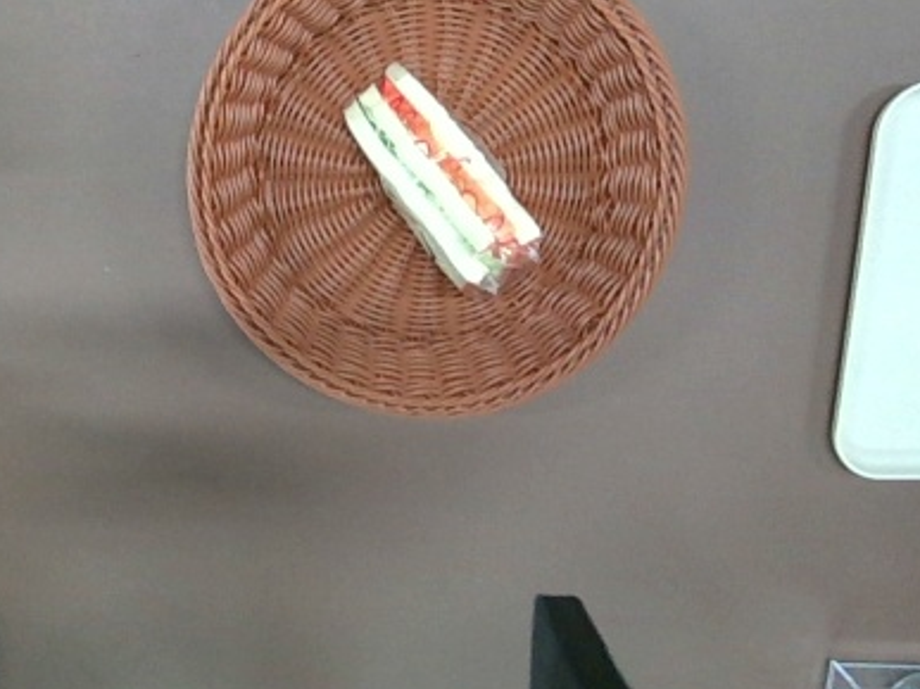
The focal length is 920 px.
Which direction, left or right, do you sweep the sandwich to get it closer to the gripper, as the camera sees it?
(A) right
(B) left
(B) left
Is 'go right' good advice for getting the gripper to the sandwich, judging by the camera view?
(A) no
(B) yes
(B) yes
